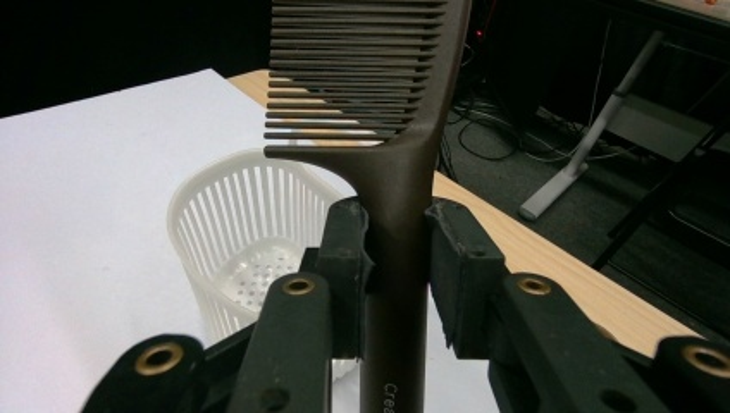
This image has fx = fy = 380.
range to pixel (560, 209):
136.6 cm
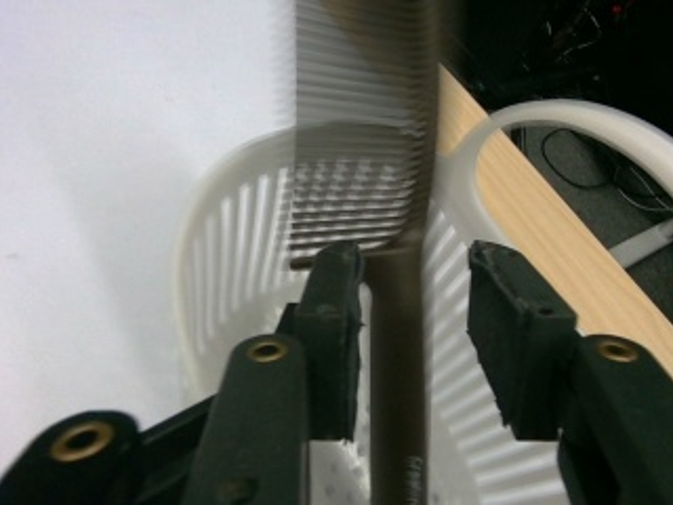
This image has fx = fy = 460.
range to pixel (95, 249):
20.0 cm
